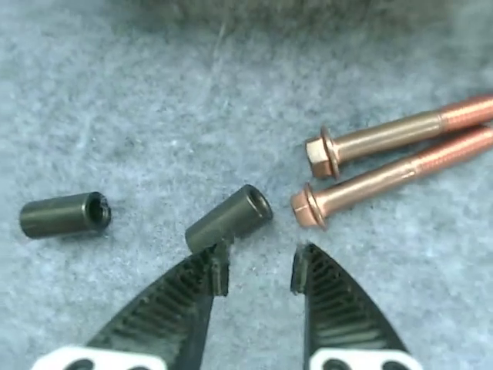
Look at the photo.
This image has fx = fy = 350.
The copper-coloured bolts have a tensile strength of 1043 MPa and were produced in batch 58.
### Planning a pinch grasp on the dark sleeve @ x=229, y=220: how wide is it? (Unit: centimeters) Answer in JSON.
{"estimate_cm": 1.5}

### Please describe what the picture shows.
The picture shows two dark hollow cylinders and two copper-coloured bolts lying on a mottled grey-blue surface, with the two dark fingers of a gripper at the bottom edge.

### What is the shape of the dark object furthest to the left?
A hollow cylinder.

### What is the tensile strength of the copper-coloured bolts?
The tensile strength of the copper-coloured bolts is 1043 MPa.

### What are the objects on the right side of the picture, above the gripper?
They are two copper-coloured flanged bolts.

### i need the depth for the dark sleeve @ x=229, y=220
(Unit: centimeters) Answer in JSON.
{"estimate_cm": 13.7}

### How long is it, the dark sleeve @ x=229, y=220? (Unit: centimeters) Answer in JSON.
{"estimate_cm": 3.9}

